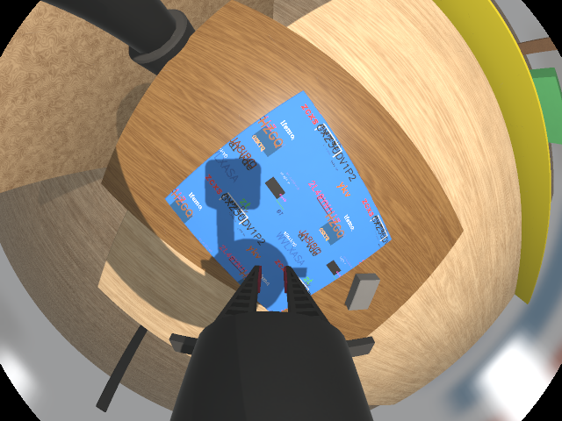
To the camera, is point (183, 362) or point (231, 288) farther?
point (183, 362)

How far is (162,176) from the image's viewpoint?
0.216 meters

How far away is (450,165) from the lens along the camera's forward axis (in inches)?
9.14

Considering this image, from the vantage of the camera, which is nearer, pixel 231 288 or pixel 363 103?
pixel 363 103

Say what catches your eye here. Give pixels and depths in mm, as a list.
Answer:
- box (282, 203): 211 mm
- block (362, 291): 256 mm

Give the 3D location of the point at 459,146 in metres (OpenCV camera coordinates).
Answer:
(0.297, -0.107, 0.224)

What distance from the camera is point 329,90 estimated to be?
200 mm

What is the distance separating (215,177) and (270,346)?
7.00 inches

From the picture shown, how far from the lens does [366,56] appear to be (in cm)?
18.7

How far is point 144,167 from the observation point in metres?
0.211

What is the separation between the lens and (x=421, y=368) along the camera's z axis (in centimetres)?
43.6

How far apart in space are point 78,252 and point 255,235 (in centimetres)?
187.1

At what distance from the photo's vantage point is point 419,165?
23.0 cm

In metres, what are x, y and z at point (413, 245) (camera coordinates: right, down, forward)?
(0.210, 0.055, 0.265)

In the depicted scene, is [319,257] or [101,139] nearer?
[319,257]

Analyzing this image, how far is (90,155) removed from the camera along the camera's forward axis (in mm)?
399

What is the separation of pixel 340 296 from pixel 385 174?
0.192 metres

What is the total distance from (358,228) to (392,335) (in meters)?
0.316
